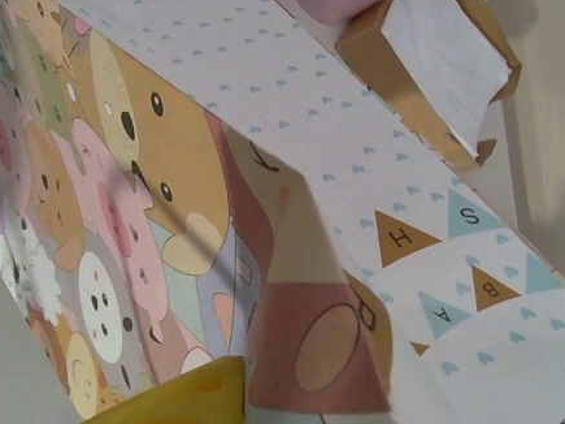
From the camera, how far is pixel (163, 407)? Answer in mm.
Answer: 72
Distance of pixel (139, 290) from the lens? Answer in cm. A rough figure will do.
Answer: 15
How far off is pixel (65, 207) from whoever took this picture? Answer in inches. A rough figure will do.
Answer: 7
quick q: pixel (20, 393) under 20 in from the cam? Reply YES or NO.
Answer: YES
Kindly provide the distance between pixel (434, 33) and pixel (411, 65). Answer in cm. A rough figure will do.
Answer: 8
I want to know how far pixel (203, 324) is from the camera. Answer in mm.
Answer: 129
